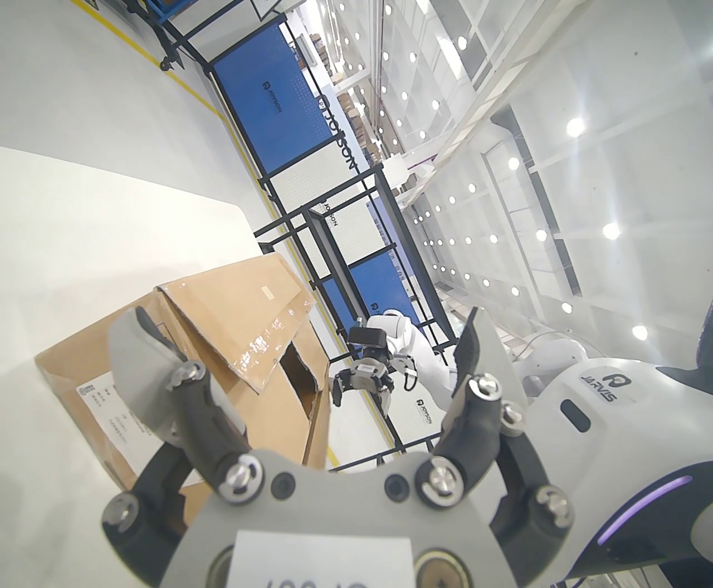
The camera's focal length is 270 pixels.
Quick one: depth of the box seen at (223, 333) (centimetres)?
Roughly 23.0 cm.
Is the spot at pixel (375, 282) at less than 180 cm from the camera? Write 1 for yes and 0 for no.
0
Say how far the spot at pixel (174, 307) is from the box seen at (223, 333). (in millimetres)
Roughly 44 mm.
